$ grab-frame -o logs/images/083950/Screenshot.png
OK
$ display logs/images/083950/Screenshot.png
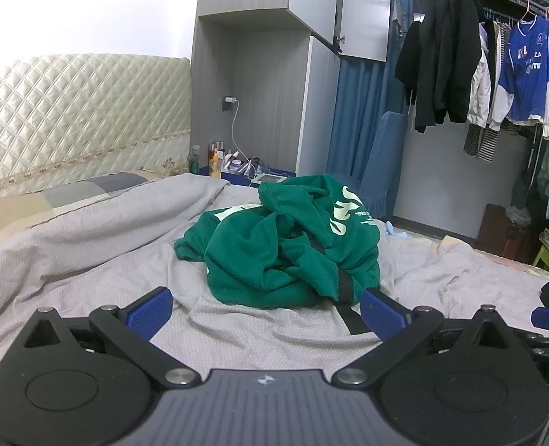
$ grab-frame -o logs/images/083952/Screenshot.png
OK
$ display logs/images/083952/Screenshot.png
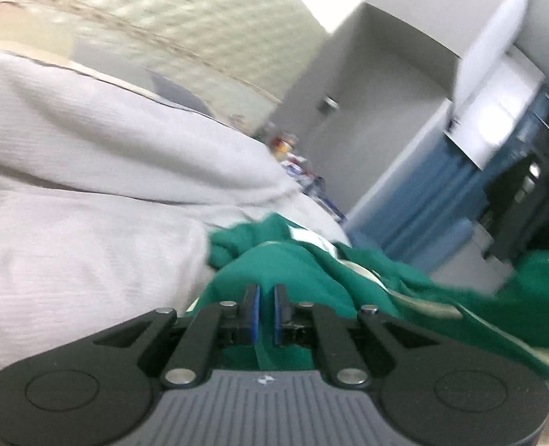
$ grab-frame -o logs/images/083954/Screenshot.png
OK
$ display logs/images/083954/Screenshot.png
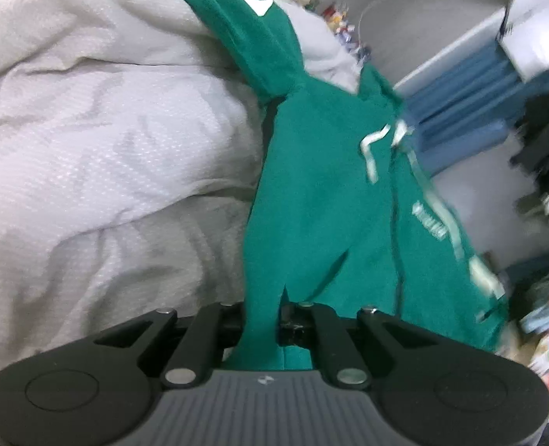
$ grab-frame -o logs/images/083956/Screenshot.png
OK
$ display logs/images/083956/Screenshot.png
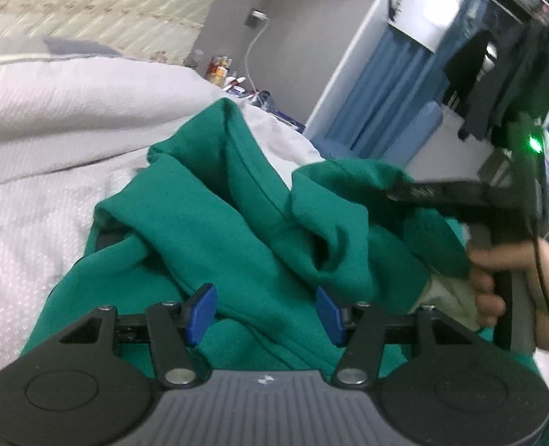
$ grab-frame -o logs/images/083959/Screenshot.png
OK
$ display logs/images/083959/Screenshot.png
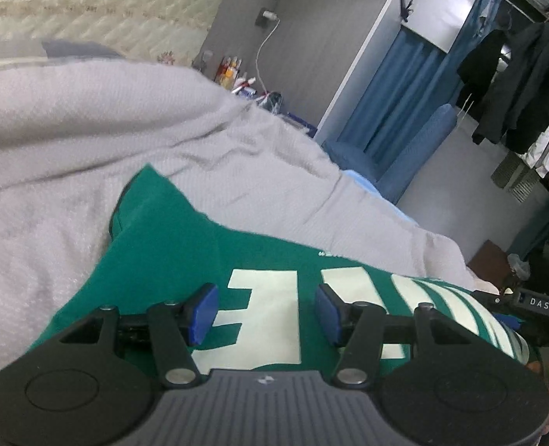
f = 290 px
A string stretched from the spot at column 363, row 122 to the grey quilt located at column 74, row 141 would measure 1.845m.
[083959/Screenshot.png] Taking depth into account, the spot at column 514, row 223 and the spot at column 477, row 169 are 0.557m apart.
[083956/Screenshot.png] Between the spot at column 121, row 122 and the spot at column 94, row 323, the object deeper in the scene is the spot at column 121, row 122.
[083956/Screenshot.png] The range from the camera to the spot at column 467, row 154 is 1.686m.
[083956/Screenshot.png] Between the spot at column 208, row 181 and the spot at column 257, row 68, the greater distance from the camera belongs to the spot at column 257, row 68.
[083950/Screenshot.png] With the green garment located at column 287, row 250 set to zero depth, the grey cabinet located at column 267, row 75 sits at 0.947m.
